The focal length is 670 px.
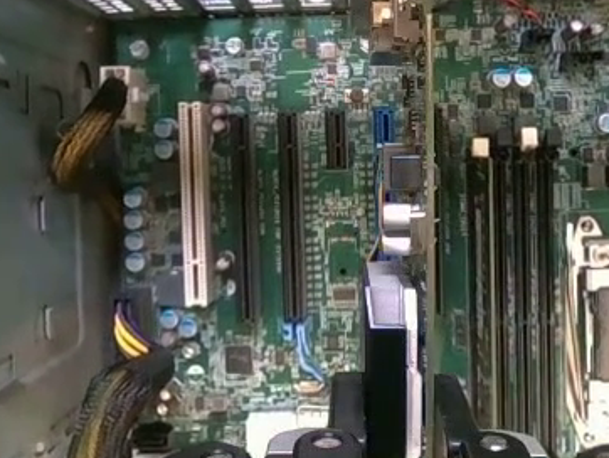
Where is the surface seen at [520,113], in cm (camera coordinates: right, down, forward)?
(9.3, -5.0, 27.9)

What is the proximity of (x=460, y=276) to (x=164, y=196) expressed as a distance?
133 mm

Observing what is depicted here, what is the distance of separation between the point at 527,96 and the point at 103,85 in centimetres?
17.2

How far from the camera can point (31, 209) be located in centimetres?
23.3

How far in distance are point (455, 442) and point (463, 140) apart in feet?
0.594

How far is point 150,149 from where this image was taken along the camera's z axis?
0.290m

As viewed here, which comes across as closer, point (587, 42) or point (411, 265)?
point (411, 265)

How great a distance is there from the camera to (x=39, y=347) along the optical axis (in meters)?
0.239

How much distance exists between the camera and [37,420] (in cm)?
23.8

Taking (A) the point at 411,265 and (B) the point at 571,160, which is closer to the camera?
(A) the point at 411,265

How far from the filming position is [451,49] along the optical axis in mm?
278

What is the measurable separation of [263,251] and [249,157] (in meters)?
0.041

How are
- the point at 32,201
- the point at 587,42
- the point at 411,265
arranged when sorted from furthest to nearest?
the point at 587,42
the point at 32,201
the point at 411,265

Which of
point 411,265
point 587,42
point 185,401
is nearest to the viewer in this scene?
point 411,265

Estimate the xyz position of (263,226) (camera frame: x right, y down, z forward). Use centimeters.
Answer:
(-1.8, -0.1, 29.1)

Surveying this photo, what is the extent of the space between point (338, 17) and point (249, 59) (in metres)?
0.042

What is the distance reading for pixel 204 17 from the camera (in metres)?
0.285

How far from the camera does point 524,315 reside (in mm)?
284

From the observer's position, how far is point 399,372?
0.472 feet

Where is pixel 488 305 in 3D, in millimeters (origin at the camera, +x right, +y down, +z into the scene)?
(80, 33, 287)

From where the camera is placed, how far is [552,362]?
28.7 cm

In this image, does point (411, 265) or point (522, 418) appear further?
point (522, 418)

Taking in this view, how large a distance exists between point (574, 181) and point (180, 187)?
0.558 feet
